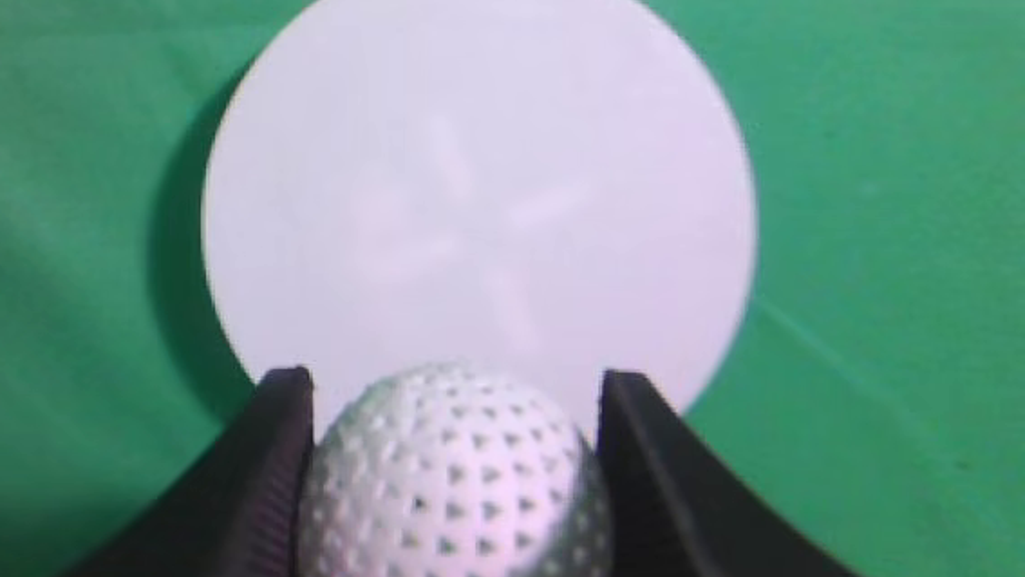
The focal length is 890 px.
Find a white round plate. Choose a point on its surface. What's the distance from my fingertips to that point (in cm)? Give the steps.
Where the fingertips would meet: at (463, 443), depth ≈ 12.0 cm
White round plate: at (479, 165), depth ≈ 19.4 cm
Forward = object depth - fingertip depth = 19.4 - 12.0 = 7.4 cm
Right of the fingertips ≈ 0.5 cm
Down from the fingertips ≈ -4.1 cm
Straight-line distance = √(forward² + right² + down²) = √(7.4² + 0.5² + (-4.1)²) = 8.5 cm
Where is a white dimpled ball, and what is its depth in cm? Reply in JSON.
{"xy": [456, 538], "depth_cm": 9.2}
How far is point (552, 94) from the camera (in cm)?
19.2
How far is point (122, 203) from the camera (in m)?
0.215
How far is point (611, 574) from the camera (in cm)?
10.3
